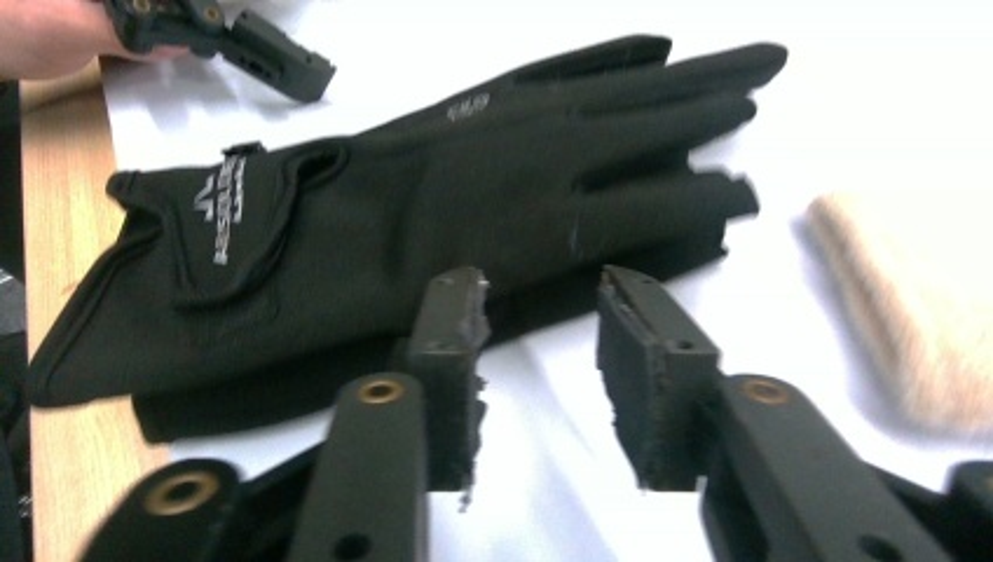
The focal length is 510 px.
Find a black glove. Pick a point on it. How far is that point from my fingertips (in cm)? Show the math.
Where the fingertips would meet: at (535, 310), depth: about 11.2 cm
Black glove: at (277, 254), depth: about 15.1 cm
Ahead = object depth - fingertip depth = 15.1 - 11.2 = 3.9 cm
Right of the fingertips: about -7.4 cm
Down from the fingertips: about -1.4 cm
Total distance = sqrt(ahead^2 + right^2 + down^2) = sqrt(3.9^2 + (-7.4)^2 + (-1.4)^2) = 8.5 cm
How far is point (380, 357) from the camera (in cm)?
14.1
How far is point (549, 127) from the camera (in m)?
0.16
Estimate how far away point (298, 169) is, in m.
0.16
